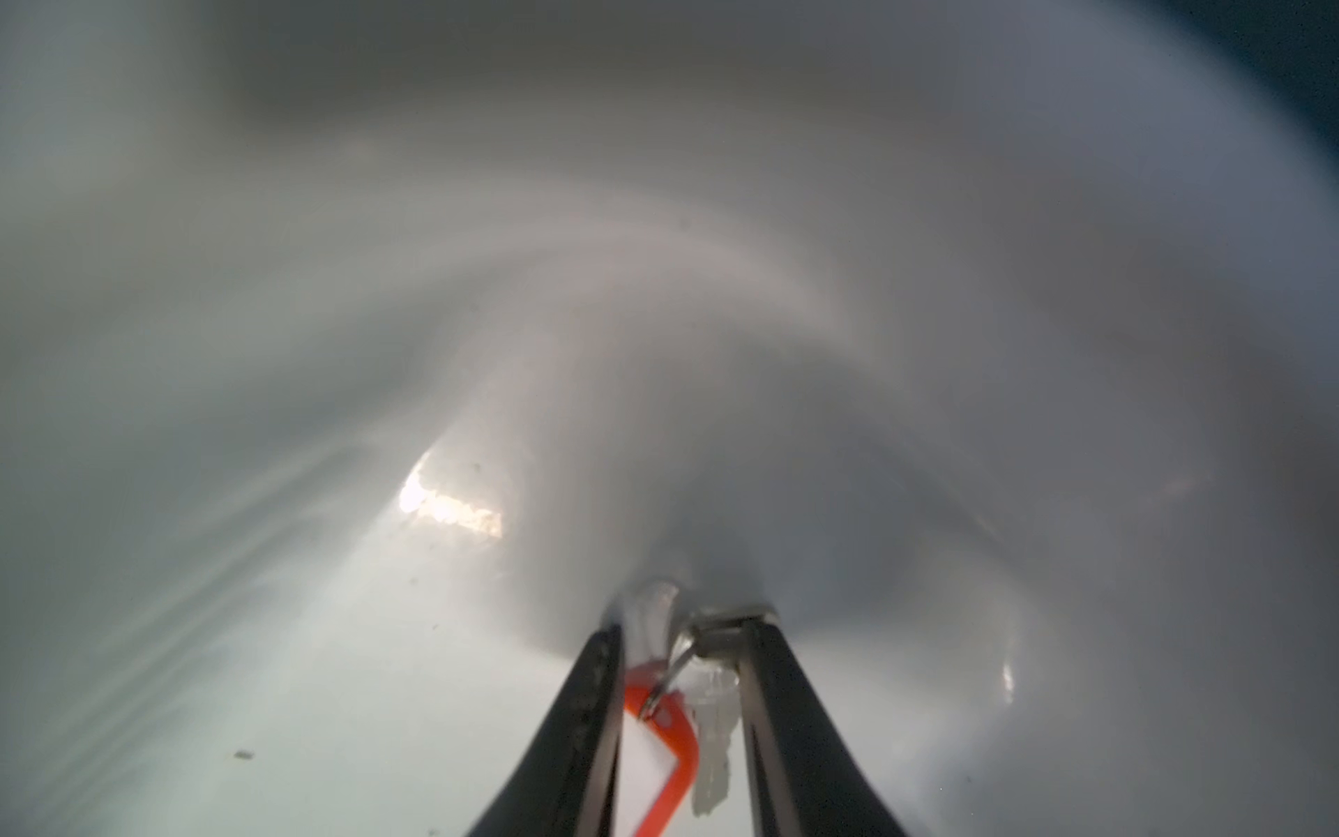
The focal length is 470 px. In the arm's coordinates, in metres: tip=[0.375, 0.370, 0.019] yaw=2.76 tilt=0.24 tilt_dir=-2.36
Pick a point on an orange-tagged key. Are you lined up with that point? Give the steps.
Orange-tagged key: at (670, 713)
Spot straight below the gripper: (669, 675)
Error right in the picture ≈ 0.000 m
Error up in the picture ≈ -0.005 m
Picture right, in the arm's axes = (cos(yaw), sin(yaw)) = (cos(2.76), sin(2.76)) = (-0.928, 0.372)
Picture up, in the arm's axes = (-sin(yaw), cos(yaw)) = (-0.372, -0.928)
Move = error right × picture right + error up × picture up = 0.000 × (-0.928, 0.372) + (-0.005) × (-0.372, -0.928) = (0.002, 0.005) m
New position = tip + move = (0.375, 0.370) + (0.002, 0.005) = (0.377, 0.375) m
Length of the move = √(0.002² + 0.005²) = 0.005 m
Lined up (within 0.02 m)? 0.005 < 0.02, so yes
